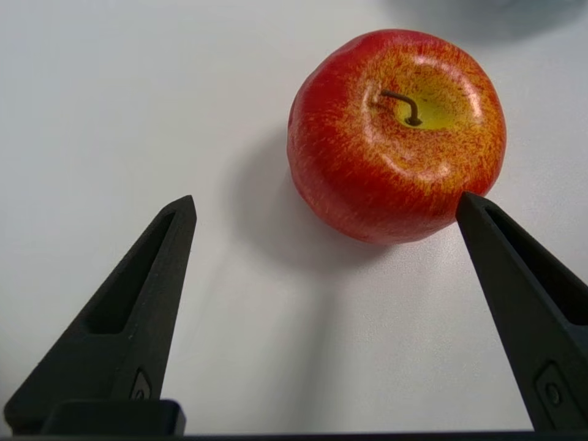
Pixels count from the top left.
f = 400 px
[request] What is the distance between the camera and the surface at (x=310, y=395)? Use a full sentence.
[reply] The surface at (x=310, y=395) has a depth from the camera of 167 millimetres.
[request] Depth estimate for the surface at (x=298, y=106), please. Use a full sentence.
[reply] From the lens, the surface at (x=298, y=106) is about 140 millimetres away.
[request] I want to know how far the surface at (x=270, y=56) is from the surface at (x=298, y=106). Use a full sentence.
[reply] The distance separating the surface at (x=270, y=56) and the surface at (x=298, y=106) is roughly 85 millimetres.
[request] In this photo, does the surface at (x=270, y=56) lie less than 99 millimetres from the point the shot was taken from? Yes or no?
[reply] no
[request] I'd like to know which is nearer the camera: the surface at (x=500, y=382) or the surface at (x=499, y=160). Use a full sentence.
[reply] For the surface at (x=500, y=382) versus the surface at (x=499, y=160), closer to the camera is the surface at (x=499, y=160).
